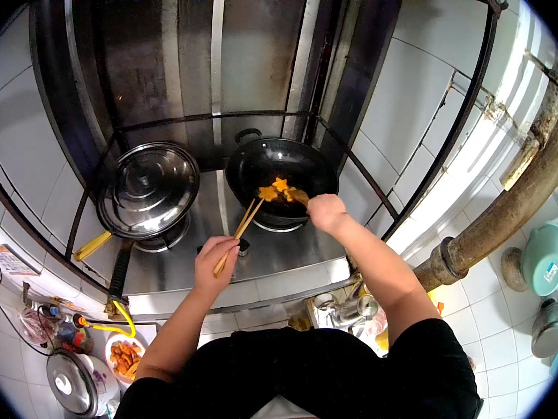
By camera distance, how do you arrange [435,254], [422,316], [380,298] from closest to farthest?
[422,316] < [380,298] < [435,254]

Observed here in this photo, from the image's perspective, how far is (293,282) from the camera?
68.3 cm

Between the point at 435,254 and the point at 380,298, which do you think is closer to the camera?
the point at 380,298

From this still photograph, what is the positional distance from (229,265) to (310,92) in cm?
73.8

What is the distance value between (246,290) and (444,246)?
610 mm

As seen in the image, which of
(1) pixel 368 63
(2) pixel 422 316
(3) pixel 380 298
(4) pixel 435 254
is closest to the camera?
(2) pixel 422 316

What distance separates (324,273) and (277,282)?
0.559 feet

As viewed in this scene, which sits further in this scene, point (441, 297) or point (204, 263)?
point (441, 297)

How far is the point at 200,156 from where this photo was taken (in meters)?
0.833

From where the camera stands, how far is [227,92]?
26.07 inches

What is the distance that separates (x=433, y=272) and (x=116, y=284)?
2.681 ft

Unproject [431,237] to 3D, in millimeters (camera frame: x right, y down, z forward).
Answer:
(603, 108, 689)

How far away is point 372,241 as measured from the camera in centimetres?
36.7

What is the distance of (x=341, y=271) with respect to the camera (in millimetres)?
714

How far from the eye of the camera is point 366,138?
1.847 feet

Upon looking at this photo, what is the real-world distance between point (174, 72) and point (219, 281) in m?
0.636

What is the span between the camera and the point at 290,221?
2.388 feet

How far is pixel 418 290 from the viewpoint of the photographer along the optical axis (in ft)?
0.927

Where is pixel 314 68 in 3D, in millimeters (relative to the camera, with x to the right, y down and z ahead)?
(142, -543, 697)

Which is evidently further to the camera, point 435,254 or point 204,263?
point 435,254

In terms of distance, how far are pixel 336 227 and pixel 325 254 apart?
1.682ft

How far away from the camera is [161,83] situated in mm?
535

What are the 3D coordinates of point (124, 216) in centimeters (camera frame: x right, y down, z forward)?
(-46.3, 2.0, 52.8)
